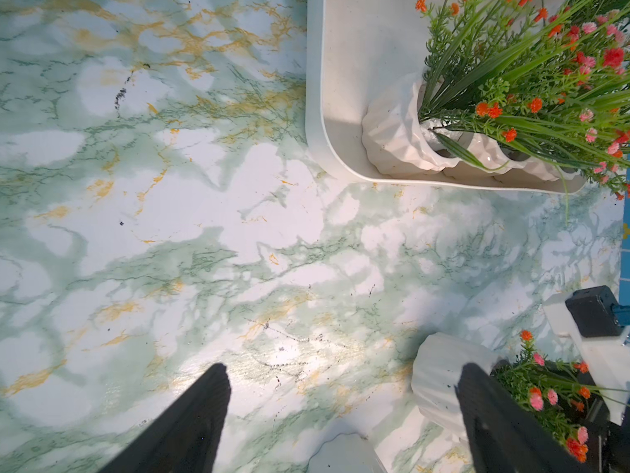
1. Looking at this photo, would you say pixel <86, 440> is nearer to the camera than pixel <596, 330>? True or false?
False
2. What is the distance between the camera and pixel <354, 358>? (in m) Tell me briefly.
The distance between the lens and pixel <354, 358> is 0.323 m.
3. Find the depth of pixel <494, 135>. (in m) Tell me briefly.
The depth of pixel <494, 135> is 0.208 m.
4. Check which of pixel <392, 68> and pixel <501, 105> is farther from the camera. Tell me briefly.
From the camera's viewpoint, the farther of pixel <392, 68> and pixel <501, 105> is pixel <392, 68>.
